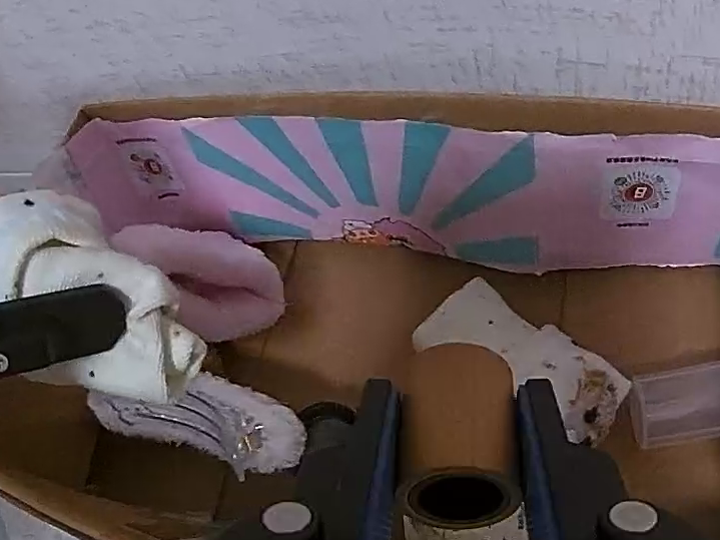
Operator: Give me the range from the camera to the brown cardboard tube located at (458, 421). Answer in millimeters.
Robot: 109 millimeters
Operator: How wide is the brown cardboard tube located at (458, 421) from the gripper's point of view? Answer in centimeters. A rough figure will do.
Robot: 2 centimeters
